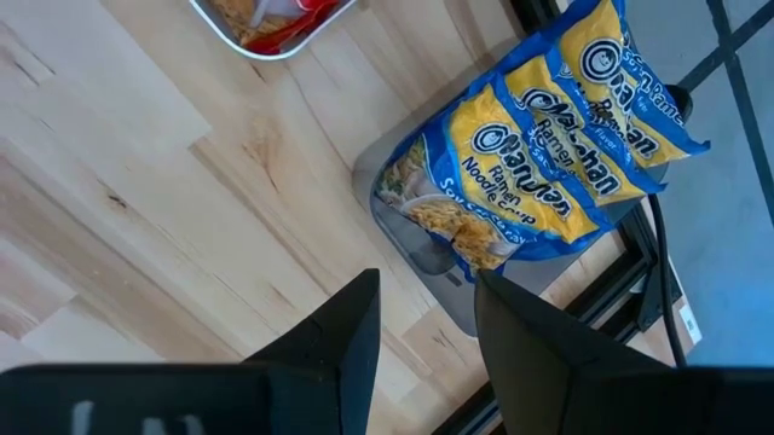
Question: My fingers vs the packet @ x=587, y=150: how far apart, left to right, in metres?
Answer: 0.110 m to the right

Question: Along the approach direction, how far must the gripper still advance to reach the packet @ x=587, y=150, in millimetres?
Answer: ~145 mm

